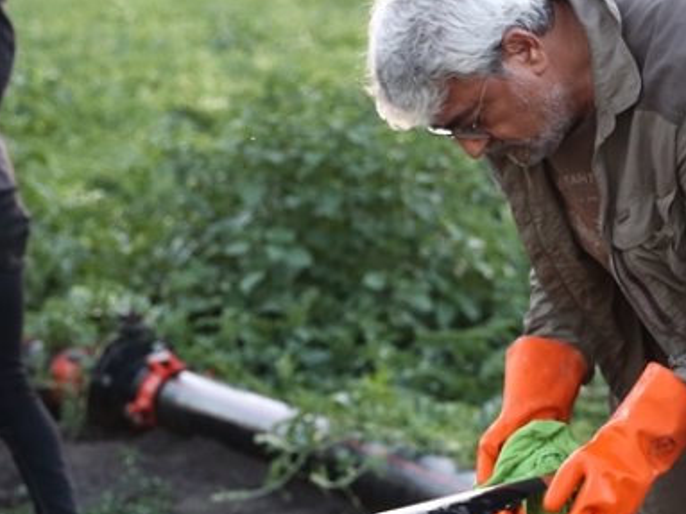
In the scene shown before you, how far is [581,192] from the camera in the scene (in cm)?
379

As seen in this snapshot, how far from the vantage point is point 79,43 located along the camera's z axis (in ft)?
52.5

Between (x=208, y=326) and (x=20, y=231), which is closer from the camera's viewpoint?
(x=20, y=231)

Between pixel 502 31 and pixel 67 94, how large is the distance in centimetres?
960

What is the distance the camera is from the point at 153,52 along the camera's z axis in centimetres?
1564

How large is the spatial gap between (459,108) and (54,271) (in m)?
4.88

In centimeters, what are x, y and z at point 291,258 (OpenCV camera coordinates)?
(-16, 1, 758)

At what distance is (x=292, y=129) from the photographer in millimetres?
7848

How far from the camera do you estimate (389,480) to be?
237 inches

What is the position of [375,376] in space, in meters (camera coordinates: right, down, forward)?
(0.09, 0.35, 6.99)

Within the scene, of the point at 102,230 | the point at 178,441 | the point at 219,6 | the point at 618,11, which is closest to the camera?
the point at 618,11

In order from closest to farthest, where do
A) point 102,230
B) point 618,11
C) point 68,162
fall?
point 618,11, point 102,230, point 68,162

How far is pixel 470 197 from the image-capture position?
332 inches

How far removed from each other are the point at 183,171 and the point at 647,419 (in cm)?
481

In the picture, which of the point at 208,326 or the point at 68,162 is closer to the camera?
the point at 208,326

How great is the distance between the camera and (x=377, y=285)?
752 centimetres

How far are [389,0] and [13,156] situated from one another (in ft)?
22.8

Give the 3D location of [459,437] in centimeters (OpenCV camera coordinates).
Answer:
(30, 47, 614)

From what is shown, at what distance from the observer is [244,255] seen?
7702mm

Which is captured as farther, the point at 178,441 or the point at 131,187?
the point at 131,187

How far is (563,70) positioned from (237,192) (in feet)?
14.4

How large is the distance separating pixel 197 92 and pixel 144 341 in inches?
238

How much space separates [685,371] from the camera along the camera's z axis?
351 centimetres
